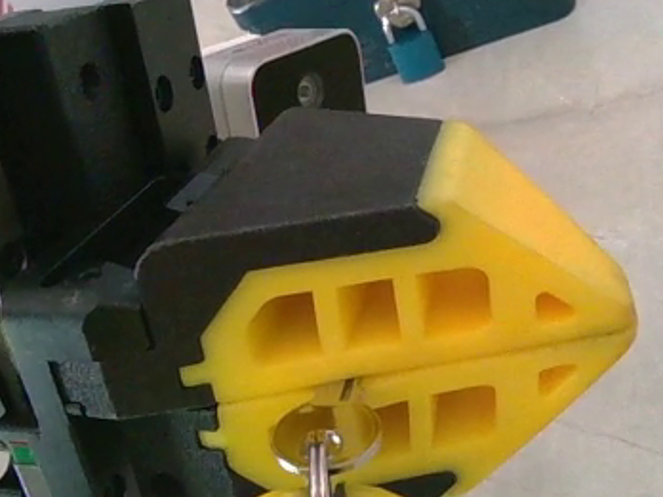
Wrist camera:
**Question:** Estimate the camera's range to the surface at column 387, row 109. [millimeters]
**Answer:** 411

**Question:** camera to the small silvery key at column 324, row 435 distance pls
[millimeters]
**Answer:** 107

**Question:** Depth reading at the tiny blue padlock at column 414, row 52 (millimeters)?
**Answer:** 401

